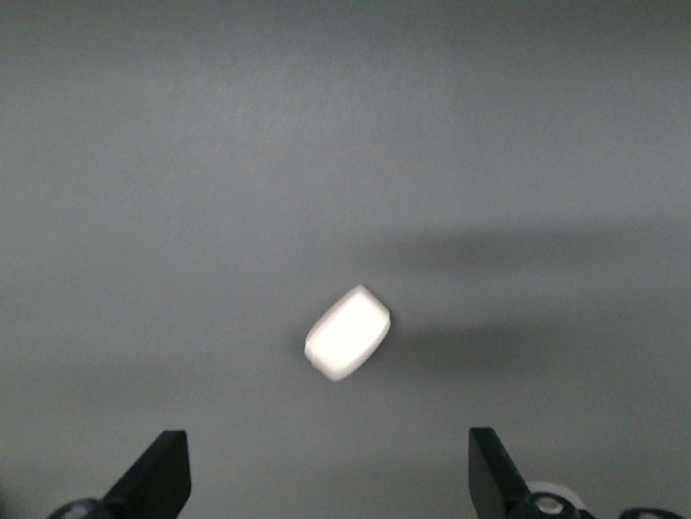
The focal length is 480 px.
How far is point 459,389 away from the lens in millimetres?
370

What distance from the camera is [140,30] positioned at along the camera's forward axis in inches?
13.17

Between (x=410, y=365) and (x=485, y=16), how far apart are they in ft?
0.826

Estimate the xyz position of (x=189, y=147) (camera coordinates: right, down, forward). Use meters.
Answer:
(-0.111, -0.079, 0.347)

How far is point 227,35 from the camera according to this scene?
332 mm

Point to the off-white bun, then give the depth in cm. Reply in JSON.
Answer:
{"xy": [349, 332], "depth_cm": 34.7}

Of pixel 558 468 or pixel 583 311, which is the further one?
pixel 558 468

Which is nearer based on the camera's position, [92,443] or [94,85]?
[94,85]

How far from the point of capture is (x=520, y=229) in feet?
1.131

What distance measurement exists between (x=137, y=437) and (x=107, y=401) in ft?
0.125

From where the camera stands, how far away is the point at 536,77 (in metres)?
0.326

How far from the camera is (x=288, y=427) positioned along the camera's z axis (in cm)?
38.4

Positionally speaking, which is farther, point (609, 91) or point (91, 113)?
point (91, 113)

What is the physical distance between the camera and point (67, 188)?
0.357m

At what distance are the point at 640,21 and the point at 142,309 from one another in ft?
1.333

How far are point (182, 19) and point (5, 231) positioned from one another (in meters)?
0.205

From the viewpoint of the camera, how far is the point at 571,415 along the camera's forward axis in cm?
36.9

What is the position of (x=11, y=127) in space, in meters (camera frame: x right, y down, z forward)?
(-0.237, -0.094, 0.351)
